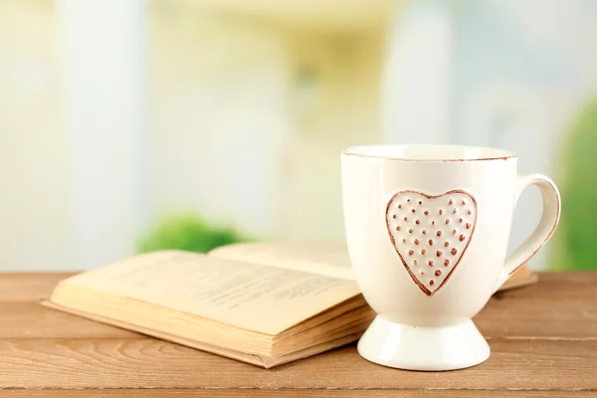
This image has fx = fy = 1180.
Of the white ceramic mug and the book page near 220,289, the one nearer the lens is the white ceramic mug.
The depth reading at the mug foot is 604 millimetres.
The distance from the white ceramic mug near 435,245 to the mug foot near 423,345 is 56 millimetres.
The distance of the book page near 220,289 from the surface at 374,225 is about 125 millimetres.
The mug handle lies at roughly 627 millimetres from the camera.
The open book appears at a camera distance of 659 millimetres.
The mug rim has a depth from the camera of 653 millimetres.
